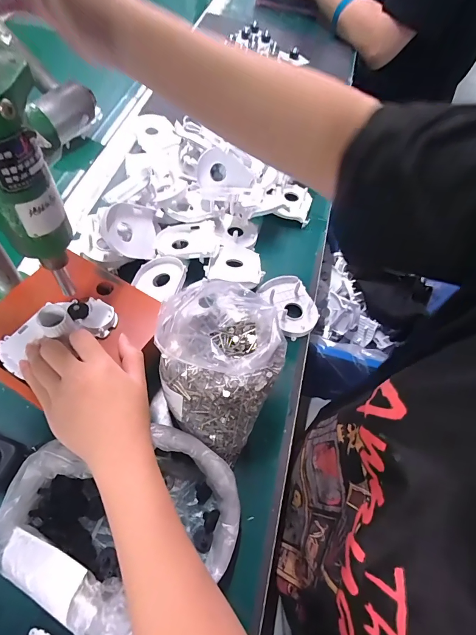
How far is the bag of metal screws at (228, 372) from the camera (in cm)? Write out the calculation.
Endpoints: (230, 281), (230, 465)
Actual size ≈ 18.1 cm
Size in pixels = 465 - 281 = 184 px
Focal length ≈ 340 px
Distance = focal length · actual size / size in pixels = 340 · 18.1 / 184 = 33.4 cm
